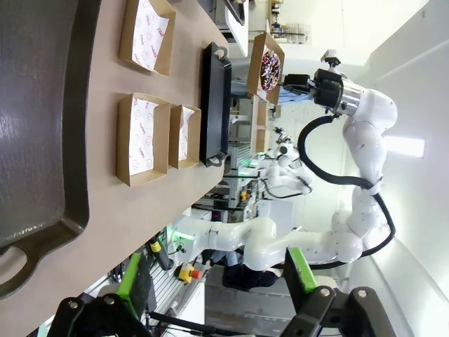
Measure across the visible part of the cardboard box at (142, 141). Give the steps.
True size ~ 15.5 cm
Endpoints: (141, 184), (144, 94)
Size in the image = sqrt((144 - 141)**2 + (184 - 94)**2) = 90 px
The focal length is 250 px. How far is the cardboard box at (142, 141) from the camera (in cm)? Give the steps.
Depth = focal length * true size / size in the image = 250 * 15.5 / 90 = 43.1 cm
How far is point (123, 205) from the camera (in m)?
0.399
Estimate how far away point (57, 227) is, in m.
0.249
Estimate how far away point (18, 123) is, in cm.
19.1
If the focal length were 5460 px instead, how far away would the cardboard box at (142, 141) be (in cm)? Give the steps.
Depth = focal length * true size / size in the image = 5460 * 15.5 / 90 = 940.3 cm
